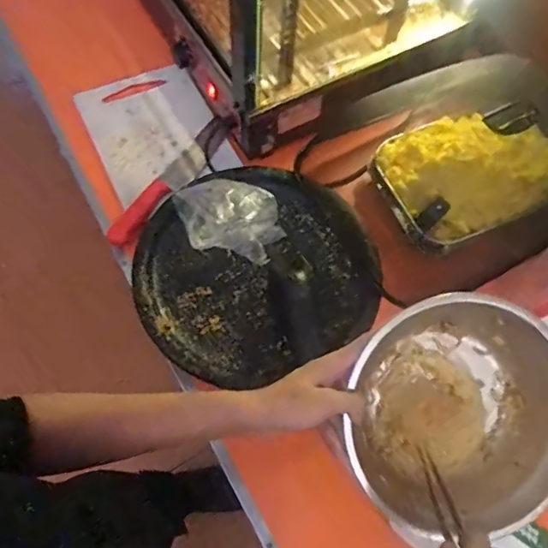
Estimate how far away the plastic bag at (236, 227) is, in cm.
71.5
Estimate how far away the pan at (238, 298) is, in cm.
71.2
